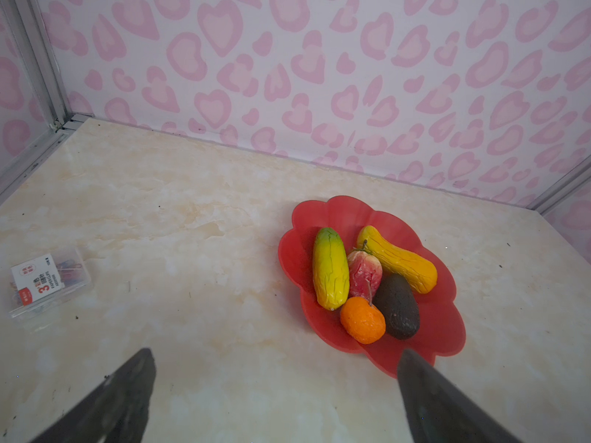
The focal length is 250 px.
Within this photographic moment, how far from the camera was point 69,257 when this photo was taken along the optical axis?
253 mm

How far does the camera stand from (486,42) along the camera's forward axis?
475mm

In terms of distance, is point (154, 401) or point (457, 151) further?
point (457, 151)

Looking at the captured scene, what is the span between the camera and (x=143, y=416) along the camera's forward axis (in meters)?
0.08

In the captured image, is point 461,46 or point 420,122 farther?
point 420,122

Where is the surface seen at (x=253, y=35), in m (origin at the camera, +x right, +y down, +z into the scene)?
(-0.075, -0.300, 0.423)

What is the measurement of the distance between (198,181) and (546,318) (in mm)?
634

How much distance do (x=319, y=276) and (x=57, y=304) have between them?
0.29m

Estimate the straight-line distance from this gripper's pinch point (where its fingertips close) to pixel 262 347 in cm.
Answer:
20.5

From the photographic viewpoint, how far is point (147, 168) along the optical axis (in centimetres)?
40.5

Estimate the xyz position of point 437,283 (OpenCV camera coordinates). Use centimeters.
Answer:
(20.1, 8.3, 37.4)

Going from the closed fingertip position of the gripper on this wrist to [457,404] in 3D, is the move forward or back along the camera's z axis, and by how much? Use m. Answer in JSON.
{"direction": "back", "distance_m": 0.024}

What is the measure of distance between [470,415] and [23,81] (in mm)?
656

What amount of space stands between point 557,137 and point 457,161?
0.691 feet

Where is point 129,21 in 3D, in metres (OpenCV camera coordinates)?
(-0.276, -0.311, 0.388)

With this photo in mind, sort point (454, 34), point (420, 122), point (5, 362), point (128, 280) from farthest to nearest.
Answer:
point (420, 122), point (454, 34), point (128, 280), point (5, 362)

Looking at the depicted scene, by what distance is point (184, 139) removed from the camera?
19.10 inches

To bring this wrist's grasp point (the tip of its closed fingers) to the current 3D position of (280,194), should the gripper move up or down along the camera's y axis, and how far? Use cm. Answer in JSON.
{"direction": "up", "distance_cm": 9.8}

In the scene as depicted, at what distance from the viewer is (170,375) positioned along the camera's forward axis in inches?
9.27

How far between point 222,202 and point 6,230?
0.875ft

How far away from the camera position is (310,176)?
1.742 ft

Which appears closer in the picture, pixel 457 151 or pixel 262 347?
pixel 262 347

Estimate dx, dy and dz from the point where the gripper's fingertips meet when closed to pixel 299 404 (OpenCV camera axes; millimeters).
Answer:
(11, 124, 162)

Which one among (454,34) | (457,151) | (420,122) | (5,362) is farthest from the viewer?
(457,151)

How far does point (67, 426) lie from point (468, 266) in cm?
57.2

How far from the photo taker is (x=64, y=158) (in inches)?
14.33

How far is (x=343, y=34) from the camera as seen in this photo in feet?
1.44
